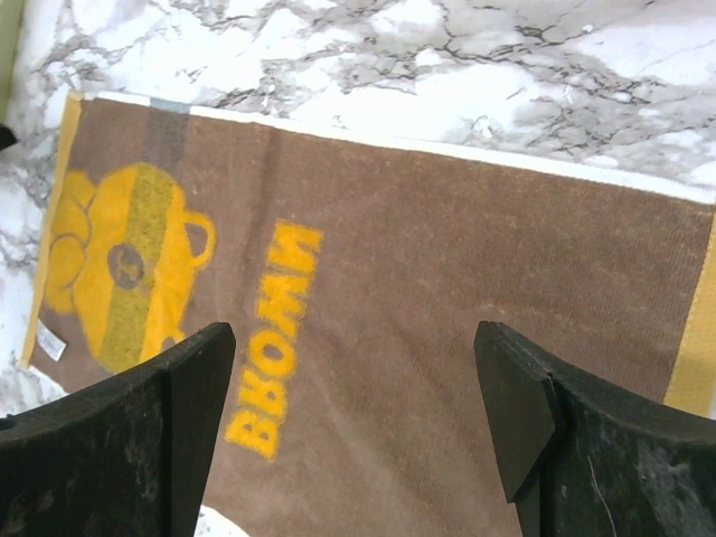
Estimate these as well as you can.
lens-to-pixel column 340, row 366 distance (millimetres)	269
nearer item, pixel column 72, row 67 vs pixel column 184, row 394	pixel column 184, row 394
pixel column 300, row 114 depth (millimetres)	293
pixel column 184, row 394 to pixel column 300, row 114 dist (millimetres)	219
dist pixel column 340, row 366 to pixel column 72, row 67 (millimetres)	373
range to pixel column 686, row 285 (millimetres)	184
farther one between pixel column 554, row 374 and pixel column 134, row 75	pixel column 134, row 75
